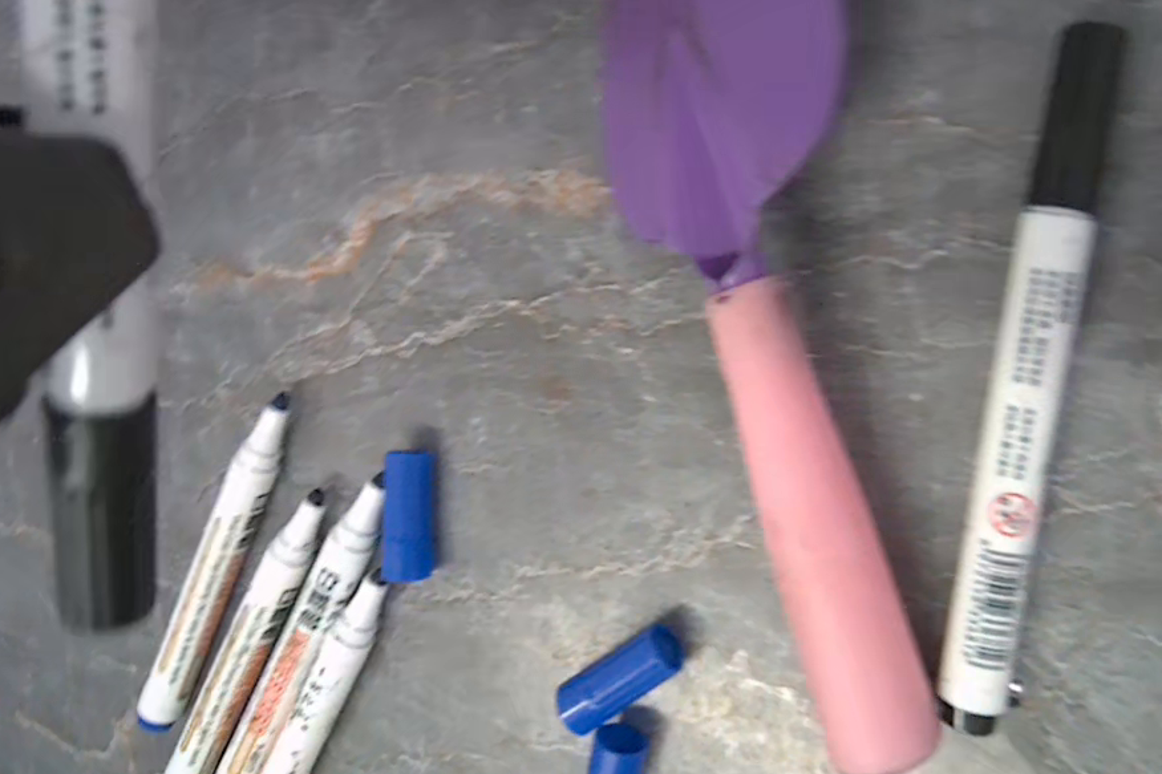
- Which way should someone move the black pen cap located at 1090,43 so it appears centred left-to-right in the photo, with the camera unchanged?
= left
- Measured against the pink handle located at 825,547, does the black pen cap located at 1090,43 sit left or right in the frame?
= right
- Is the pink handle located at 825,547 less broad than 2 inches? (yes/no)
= Yes
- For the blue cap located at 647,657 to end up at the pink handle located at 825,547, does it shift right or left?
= right
